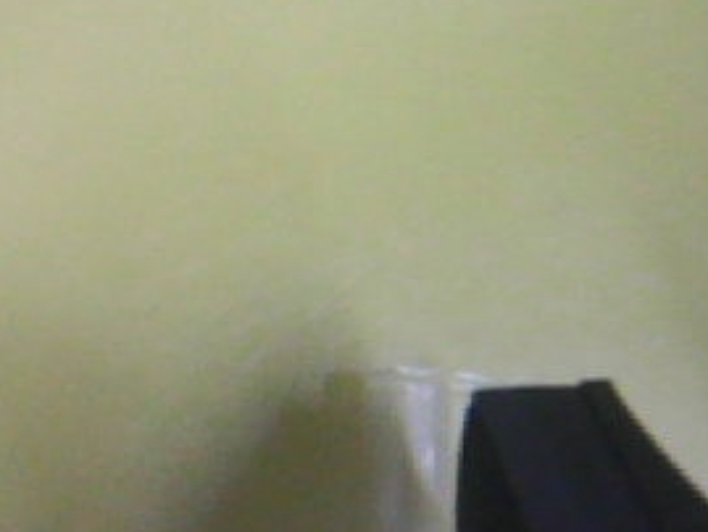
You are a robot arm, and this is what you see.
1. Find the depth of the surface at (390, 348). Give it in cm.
17 cm
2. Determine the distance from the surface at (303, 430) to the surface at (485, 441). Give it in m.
0.06 m
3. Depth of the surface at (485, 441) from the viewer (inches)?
4 in
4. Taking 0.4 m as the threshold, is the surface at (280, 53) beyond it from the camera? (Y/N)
N
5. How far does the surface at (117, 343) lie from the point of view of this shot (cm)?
16 cm
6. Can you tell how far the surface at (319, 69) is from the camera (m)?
0.18 m
